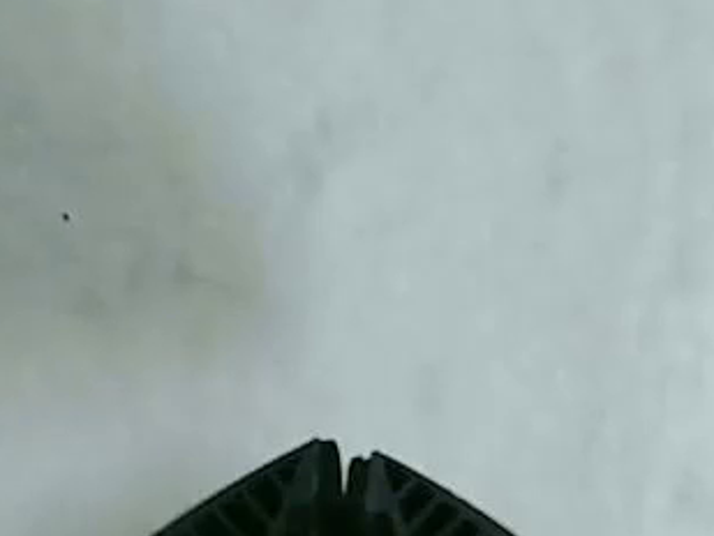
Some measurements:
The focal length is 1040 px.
The camera is separated from the point at x=668, y=262 by 6.1 inches.
The point at x=287, y=423 sits 6.2 inches from the camera.
The estimated distance from the point at x=125, y=495 to the point at x=287, y=423 is 1.1 inches.
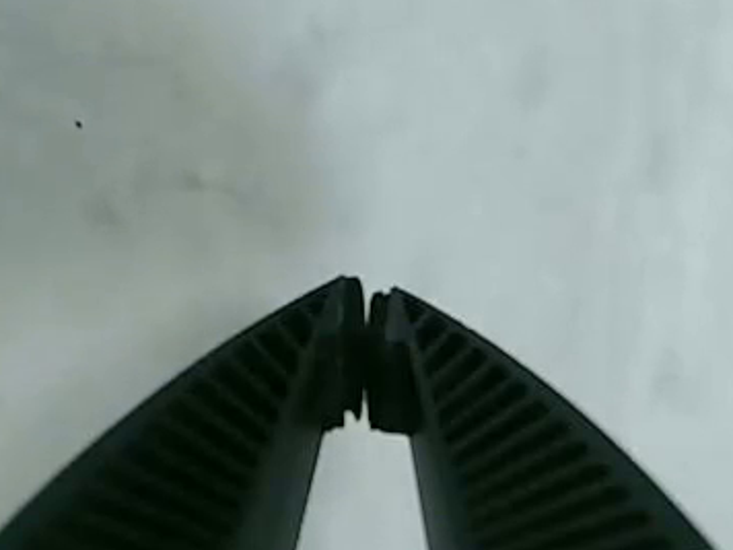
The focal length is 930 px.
The camera is separated from the point at x=620, y=275 by 5.9 inches.
The point at x=715, y=139 sits 5.7 inches from the camera.
The estimated distance from the point at x=528, y=439 to the point at x=715, y=139 is 2.8 inches.
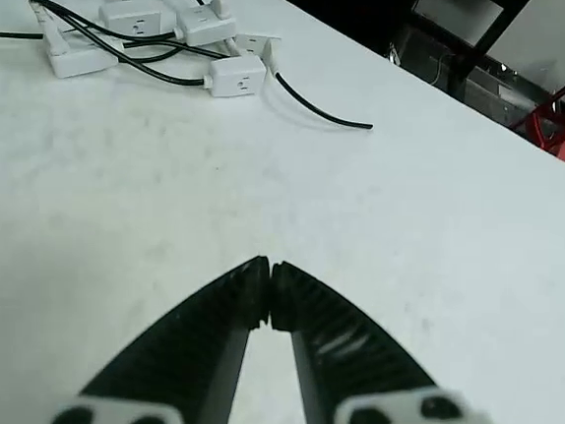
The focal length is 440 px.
The camera is separated from the point at x=414, y=218 by 15.3 inches.
The point at x=274, y=408 sits 10.5 inches from the camera.
The estimated distance from the point at x=425, y=143 to the point at x=390, y=374 is 15.8 inches.
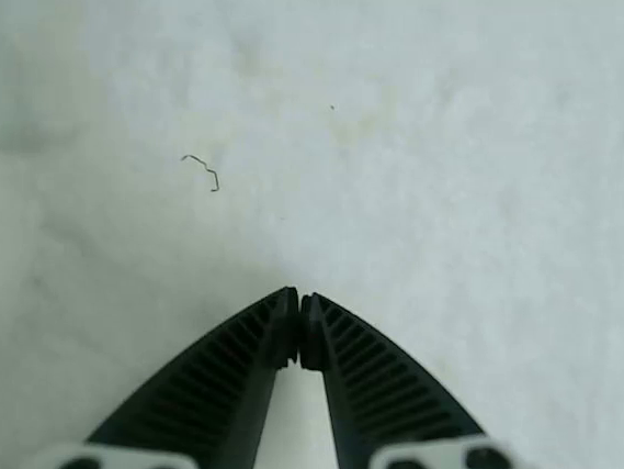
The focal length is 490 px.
The camera is separated from the point at x=365, y=365 by 3.9 inches.
The point at x=588, y=164 sits 5.6 inches from the camera.
The estimated distance from the point at x=365, y=365 to the point at x=553, y=32 is 4.6 inches.
